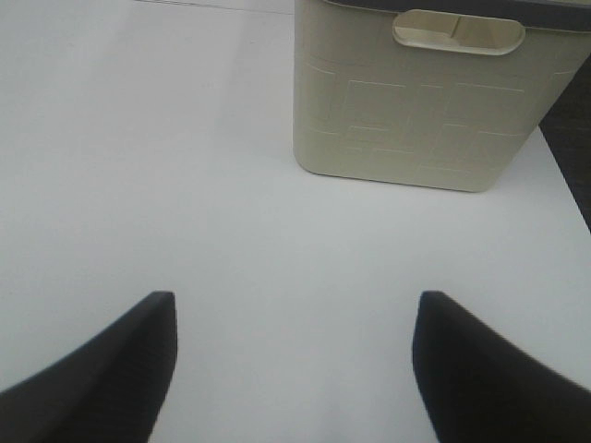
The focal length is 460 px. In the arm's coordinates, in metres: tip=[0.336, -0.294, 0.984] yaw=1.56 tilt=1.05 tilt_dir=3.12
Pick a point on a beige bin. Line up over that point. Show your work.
Beige bin: at (417, 96)
Spot straight below the gripper: below the picture
Gap right in the picture ~ 0.106 m
Gap up in the picture ~ 0.250 m
Picture right, in the arm's axes = (cos(yaw), sin(yaw)) = (cos(1.56), sin(1.56)) = (0.011, 1.000)
Picture up, in the arm's axes = (-sin(yaw), cos(yaw)) = (-1.000, 0.011)
Move = gap right * picture right + gap up * picture up = 0.106 * (0.011, 1.000) + 0.250 * (-1.000, 0.011) = (-0.249, 0.109) m
Goal = tip + move = (0.336, -0.294) + (-0.249, 0.109) = (0.087, -0.185) m
Distance to move = sqrt((-0.249)**2 + 0.109**2) = 0.272 m
Already lined up (within 0.02 m)? 0.272 >= 0.02, so no
